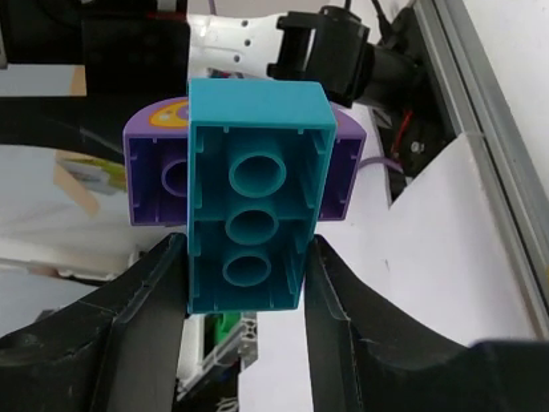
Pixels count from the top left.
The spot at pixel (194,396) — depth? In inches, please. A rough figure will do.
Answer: ~41 inches
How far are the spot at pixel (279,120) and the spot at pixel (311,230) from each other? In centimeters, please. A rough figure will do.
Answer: ~3 centimeters
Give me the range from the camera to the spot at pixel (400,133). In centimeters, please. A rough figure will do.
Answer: ~55 centimeters
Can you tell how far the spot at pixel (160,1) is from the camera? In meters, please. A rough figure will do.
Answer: ~0.24 meters
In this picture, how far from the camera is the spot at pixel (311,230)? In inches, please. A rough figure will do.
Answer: ~5 inches
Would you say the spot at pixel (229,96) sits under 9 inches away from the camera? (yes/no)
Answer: yes
